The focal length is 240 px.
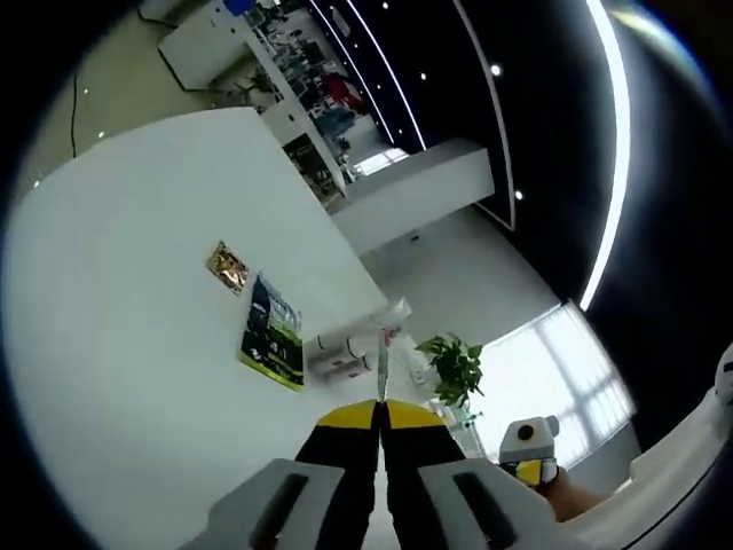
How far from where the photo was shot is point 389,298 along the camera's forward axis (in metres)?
3.290

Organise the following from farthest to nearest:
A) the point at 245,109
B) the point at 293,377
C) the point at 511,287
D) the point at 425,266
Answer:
1. the point at 425,266
2. the point at 511,287
3. the point at 245,109
4. the point at 293,377

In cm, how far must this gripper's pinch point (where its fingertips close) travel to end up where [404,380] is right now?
89.1

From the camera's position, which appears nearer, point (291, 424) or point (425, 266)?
point (291, 424)

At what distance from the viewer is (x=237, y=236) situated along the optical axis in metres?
0.321

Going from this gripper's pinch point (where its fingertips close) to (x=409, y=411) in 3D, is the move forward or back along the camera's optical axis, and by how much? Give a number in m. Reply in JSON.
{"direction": "back", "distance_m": 0.036}

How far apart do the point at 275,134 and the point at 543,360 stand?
134.23 inches

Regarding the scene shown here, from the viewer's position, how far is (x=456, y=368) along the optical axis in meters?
1.046

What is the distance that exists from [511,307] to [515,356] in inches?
23.87

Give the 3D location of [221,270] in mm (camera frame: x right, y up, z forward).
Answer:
(-197, 24, 260)

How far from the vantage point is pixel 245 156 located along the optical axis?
0.436 m

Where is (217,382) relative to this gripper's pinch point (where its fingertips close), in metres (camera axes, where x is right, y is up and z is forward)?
(-0.154, -0.039, 0.061)

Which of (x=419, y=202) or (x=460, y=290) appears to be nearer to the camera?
(x=419, y=202)

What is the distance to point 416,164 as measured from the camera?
2.628 m

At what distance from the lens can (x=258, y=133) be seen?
56.0 cm

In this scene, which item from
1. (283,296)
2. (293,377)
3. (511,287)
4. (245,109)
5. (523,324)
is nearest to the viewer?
(293,377)

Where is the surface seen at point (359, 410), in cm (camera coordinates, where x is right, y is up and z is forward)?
(-0.8, -5.0, 9.2)

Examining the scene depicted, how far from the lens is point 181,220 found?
0.687 ft

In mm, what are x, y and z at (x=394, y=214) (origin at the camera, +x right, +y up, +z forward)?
(202, 889, 2771)

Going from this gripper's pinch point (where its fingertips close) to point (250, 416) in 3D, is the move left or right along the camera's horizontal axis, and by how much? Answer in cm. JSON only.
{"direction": "left", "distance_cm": 13.0}

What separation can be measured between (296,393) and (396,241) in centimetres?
371.9

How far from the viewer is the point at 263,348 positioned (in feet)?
0.903

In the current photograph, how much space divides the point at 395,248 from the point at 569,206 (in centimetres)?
263.4

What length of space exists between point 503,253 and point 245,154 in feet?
10.837

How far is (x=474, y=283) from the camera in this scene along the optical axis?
115.63 inches

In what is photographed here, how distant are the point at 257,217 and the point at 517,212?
334.4 centimetres
